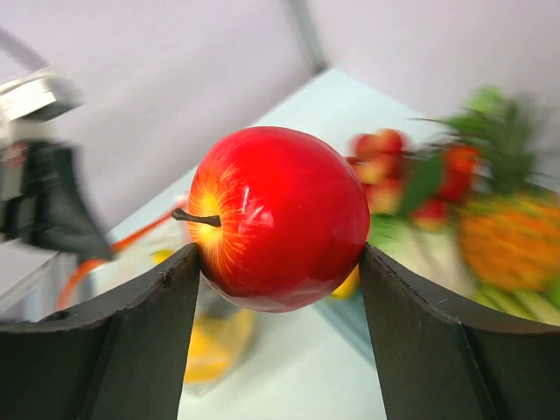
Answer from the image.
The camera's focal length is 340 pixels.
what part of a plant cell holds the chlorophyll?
the chloroplasts

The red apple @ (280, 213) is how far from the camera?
That's 11.4 centimeters.

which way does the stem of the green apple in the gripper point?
the apple in the gripper is actually red, and its stem points to the left.

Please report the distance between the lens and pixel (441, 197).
Looks like 36.4 centimeters.

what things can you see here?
shiny apple, two dark gripper fingers, blurry pineapple-like fruit, other fruit, white table, part of a black device

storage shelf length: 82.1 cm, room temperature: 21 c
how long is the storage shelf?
the storage shelf is 82.1 cm long.

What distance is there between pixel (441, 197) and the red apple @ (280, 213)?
Roughly 30.2 centimeters in a straight line.

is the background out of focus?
yes, everything behind the gripper looks blurry.

